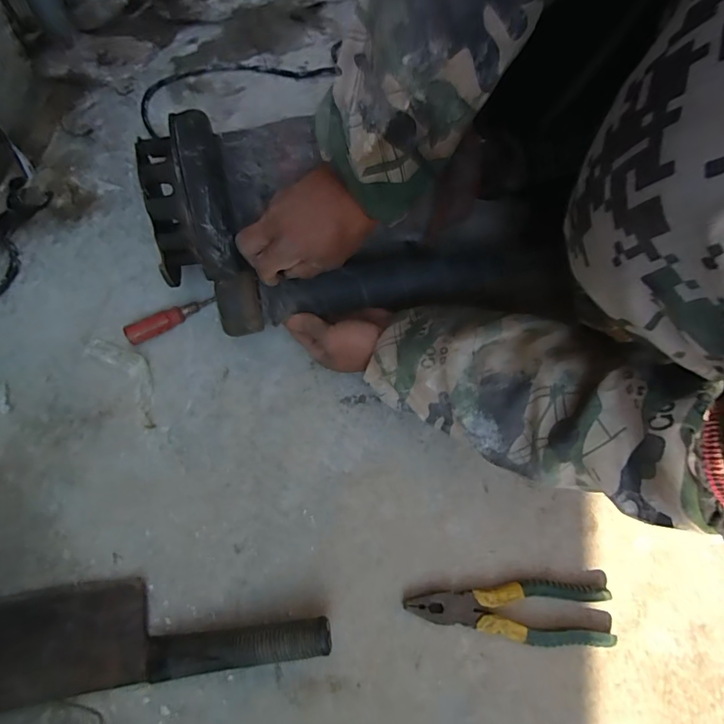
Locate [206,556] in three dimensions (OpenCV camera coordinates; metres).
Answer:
(-0.154, 0.193, 0.413)

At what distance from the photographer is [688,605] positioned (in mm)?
428

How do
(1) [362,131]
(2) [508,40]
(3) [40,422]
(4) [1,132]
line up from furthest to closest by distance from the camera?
(4) [1,132] → (3) [40,422] → (1) [362,131] → (2) [508,40]

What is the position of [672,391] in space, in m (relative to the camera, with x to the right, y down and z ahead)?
(0.179, 0.019, 0.265)

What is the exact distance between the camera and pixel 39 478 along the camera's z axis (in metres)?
0.428

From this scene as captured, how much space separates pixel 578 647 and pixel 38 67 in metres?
1.005

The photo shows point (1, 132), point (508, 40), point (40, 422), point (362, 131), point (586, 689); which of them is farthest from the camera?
point (1, 132)

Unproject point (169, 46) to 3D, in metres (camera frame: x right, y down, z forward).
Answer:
(-0.296, -0.473, 0.703)

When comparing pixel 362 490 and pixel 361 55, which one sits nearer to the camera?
pixel 361 55

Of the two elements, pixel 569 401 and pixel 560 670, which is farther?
pixel 560 670

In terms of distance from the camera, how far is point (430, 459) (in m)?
0.467

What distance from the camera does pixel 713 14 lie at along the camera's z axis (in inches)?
6.07

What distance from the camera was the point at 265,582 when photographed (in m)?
0.409

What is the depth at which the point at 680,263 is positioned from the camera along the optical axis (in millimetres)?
168

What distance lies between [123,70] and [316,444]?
2.060 ft

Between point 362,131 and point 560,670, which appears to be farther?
point 560,670

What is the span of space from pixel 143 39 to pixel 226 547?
761 millimetres

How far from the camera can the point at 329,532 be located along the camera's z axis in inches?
16.91

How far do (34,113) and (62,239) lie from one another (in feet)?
0.764

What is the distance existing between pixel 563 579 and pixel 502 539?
6.6 cm

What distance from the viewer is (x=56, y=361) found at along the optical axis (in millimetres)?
476

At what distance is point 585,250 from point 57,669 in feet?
1.680

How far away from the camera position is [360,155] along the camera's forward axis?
13.56 inches
